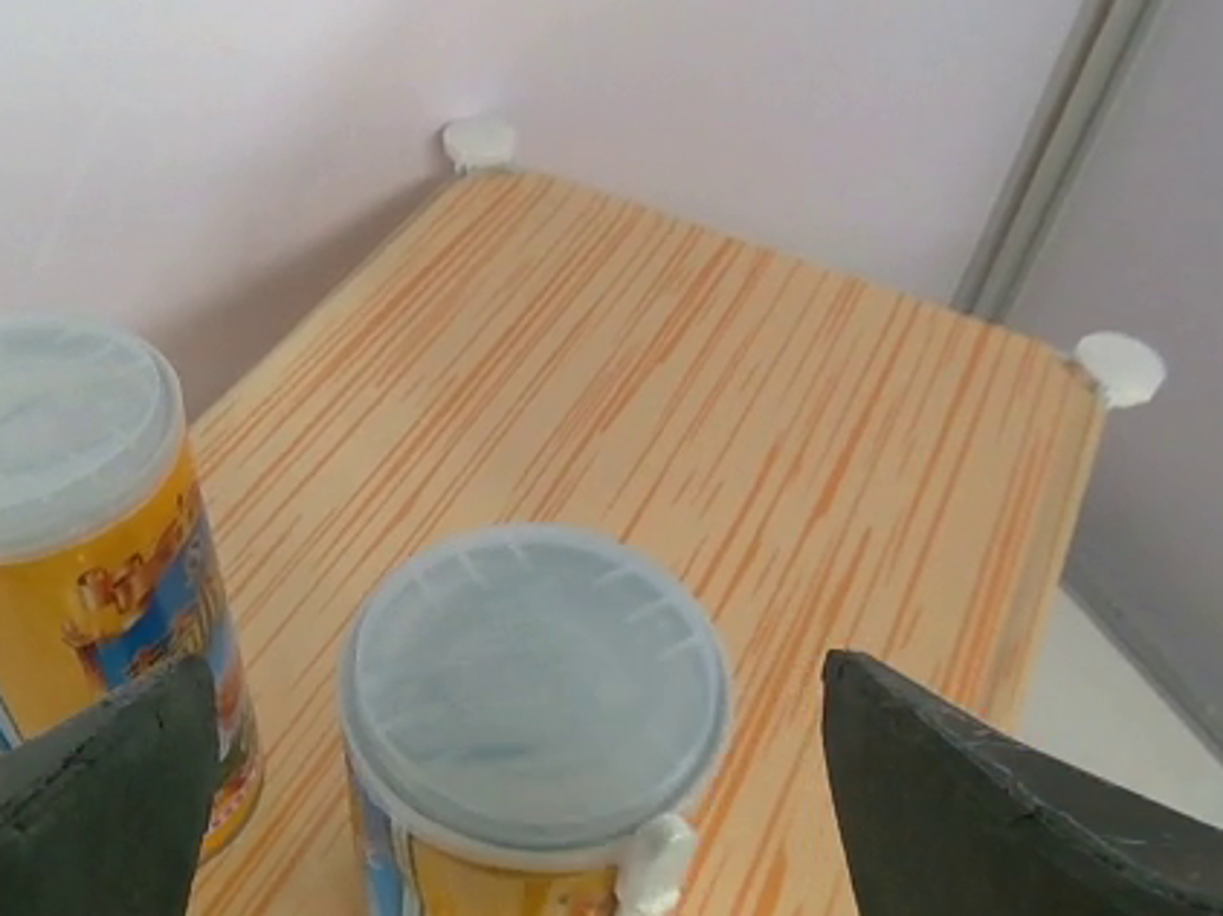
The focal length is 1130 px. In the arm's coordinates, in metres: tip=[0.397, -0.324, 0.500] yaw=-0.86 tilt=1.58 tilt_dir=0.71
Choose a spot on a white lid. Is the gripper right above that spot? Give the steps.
White lid: at (534, 688)
Spot straight below the gripper: (505, 791)
Offset right in the picture ≈ 0.004 m
Offset up in the picture ≈ 0.019 m
Picture right, in the arm's axes = (cos(yaw), sin(yaw)) = (cos(-0.86), sin(-0.86)) = (0.652, -0.758)
Picture up, in the arm's axes = (-sin(yaw), cos(yaw)) = (0.758, 0.652)
Move = offset right · picture right + offset up · picture up = 0.004 · (0.652, -0.758) + 0.019 · (0.758, 0.652) = (0.017, 0.009) m
Goal = tip + move = (0.397, -0.324) + (0.017, 0.009) = (0.414, -0.315) m
Length of the move = √(0.017² + 0.009²) = 0.019 m
Lined up (within 0.02 m)? 0.019 < 0.02, so yes
